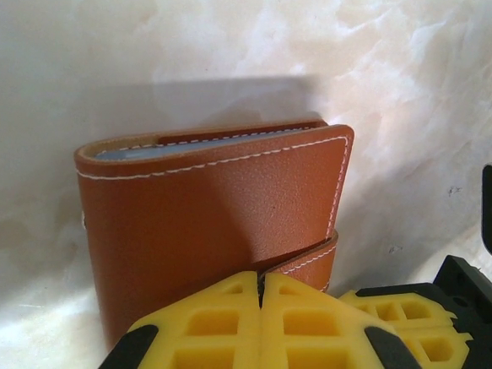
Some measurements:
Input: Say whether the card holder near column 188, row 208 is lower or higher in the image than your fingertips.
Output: Higher.
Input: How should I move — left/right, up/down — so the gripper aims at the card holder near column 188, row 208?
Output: Left by 1.7 cm, up by 3.1 cm.
